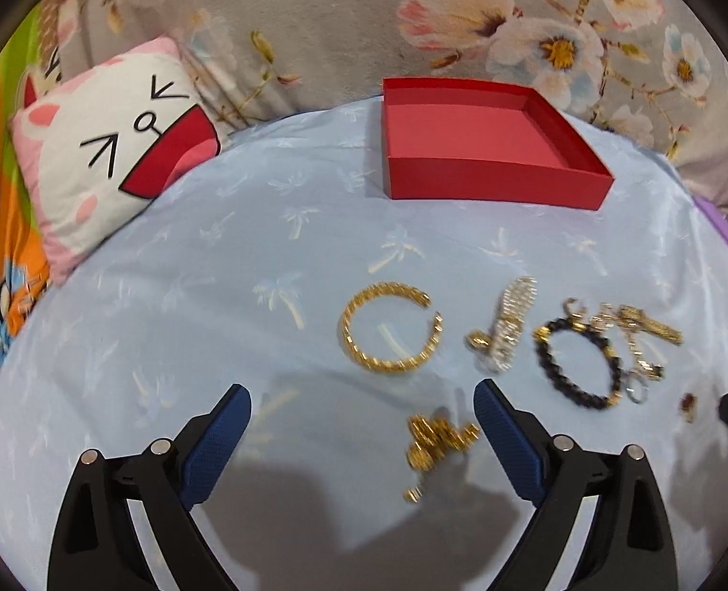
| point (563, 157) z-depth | 11.4 inches. |
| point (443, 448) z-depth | 5.3 inches. |
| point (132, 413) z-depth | 5.9 inches. |
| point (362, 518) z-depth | 4.5 inches. |
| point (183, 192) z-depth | 13.3 inches. |
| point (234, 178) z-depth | 13.2 inches. |
